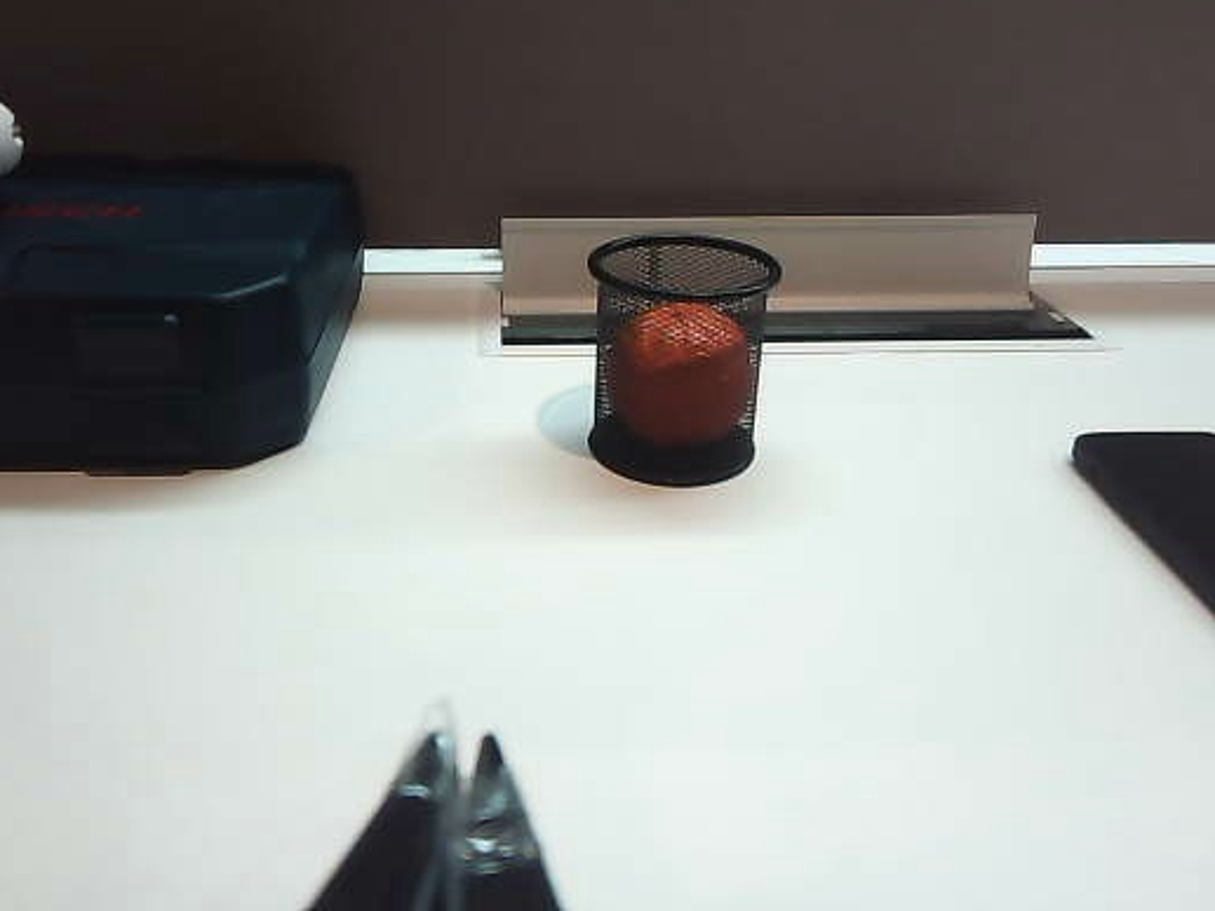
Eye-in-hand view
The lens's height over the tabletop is 251 mm.
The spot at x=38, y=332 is 73 mm above the tabletop.
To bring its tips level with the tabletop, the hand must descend 179 mm.
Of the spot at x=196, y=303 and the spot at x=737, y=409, the spot at x=196, y=303 is higher.
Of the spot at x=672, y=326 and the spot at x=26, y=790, the spot at x=672, y=326 is higher.
